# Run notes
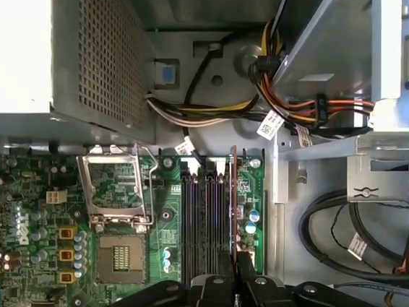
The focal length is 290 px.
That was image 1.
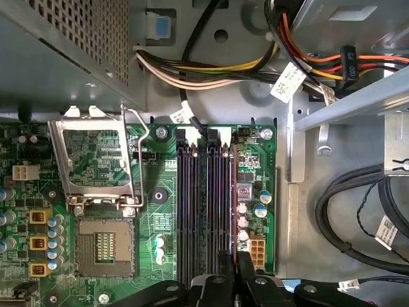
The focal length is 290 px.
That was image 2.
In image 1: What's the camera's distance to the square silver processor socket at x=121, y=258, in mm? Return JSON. {"result_mm": 238}
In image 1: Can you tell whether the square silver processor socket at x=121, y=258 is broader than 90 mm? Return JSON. {"result": false}
